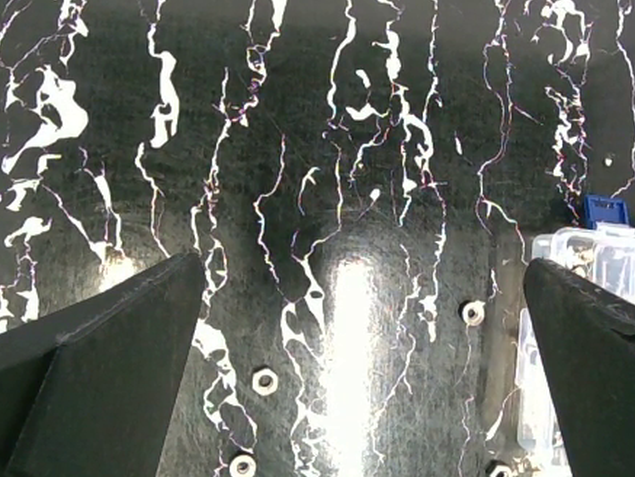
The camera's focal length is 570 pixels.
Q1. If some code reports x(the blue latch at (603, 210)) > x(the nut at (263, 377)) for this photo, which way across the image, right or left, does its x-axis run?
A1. right

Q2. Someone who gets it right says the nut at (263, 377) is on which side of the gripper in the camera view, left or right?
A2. left

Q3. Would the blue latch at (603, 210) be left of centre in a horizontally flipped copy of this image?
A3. yes

